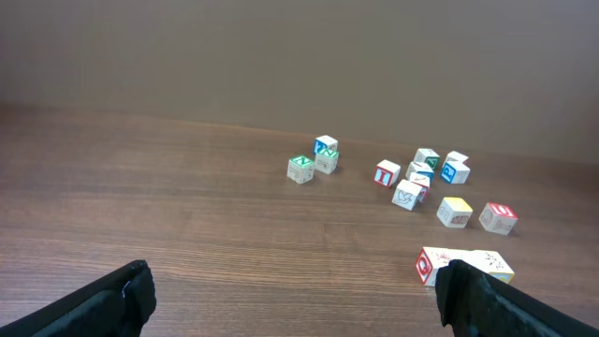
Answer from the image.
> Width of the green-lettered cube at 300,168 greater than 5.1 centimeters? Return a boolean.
False
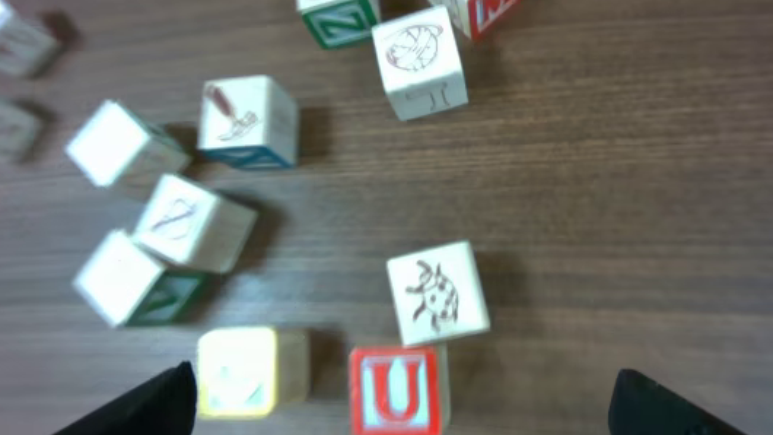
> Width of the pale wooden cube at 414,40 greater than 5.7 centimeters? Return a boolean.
False
